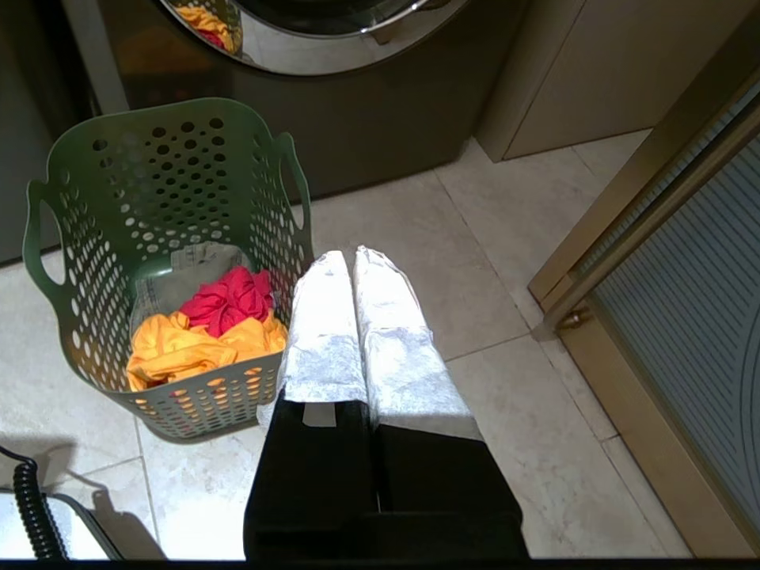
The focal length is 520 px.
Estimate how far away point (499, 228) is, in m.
1.011
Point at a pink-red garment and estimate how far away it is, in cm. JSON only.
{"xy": [233, 299], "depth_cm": 74.6}
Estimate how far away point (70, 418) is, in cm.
78.3
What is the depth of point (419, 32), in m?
0.752
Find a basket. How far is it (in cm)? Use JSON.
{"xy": [164, 172], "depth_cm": 78.0}
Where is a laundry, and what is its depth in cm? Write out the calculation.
Location: (174, 347)
Edges: (131, 357), (275, 319)
Size in the image = sqrt((275 - 131)^2 + (357 - 319)^2) = 149 px
Actual size: about 20.6 cm
Distance = focal length * actual size / size in the image = 520 * 20.6 / 149 = 71.9 cm
